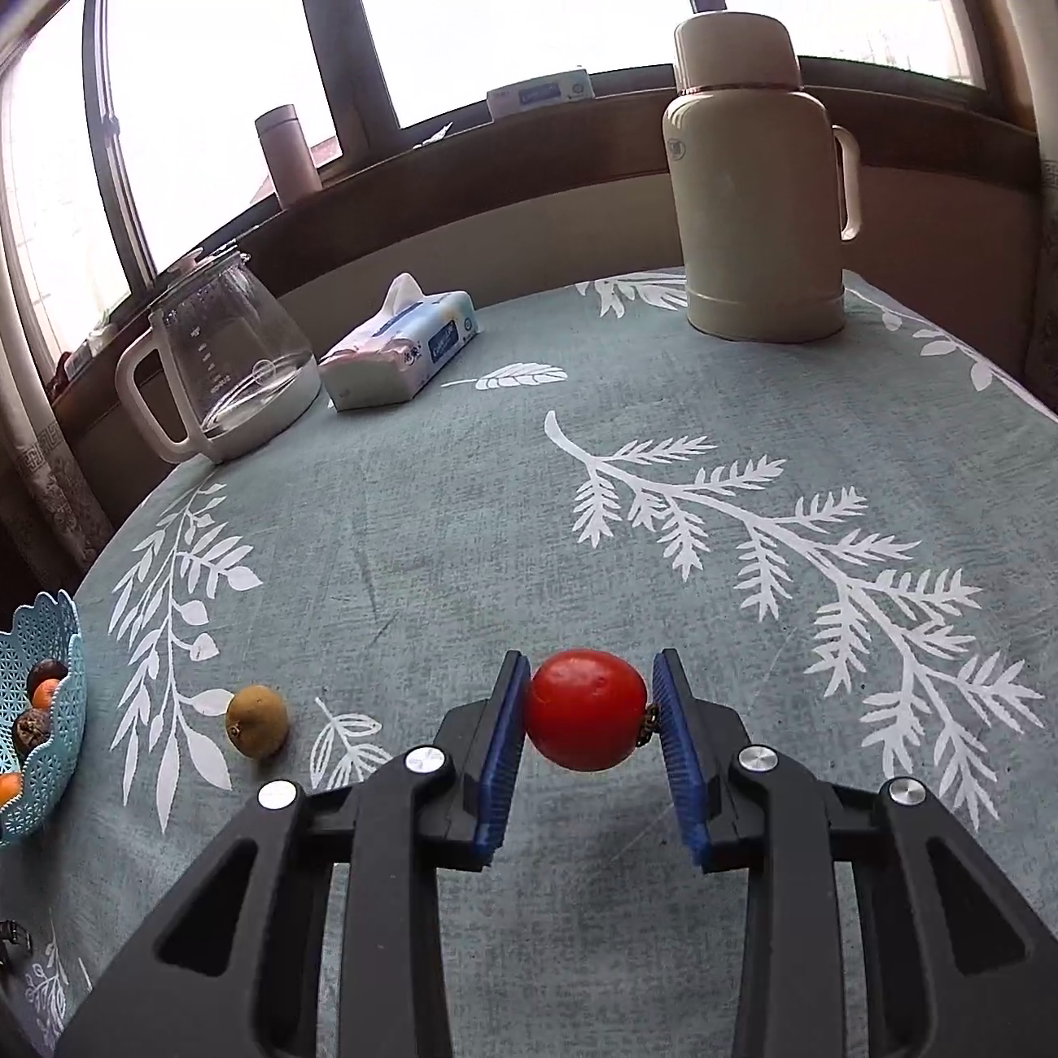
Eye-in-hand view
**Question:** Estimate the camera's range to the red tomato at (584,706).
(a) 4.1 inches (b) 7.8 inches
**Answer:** a

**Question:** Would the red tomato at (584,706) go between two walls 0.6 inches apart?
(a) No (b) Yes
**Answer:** a

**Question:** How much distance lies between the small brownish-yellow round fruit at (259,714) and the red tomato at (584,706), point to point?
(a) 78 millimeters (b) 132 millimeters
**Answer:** b

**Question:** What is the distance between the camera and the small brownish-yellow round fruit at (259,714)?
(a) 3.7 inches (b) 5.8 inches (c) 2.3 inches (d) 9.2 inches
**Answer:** b

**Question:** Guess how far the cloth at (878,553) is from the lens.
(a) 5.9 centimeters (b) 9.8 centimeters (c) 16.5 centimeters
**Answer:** c

